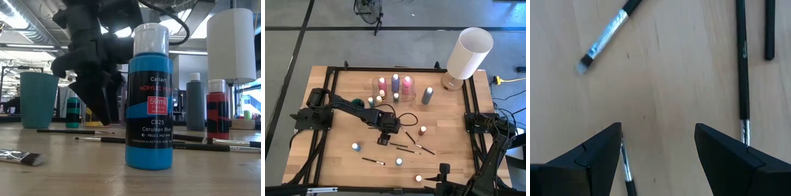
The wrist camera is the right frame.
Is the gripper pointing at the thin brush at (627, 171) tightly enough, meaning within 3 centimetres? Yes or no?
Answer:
no
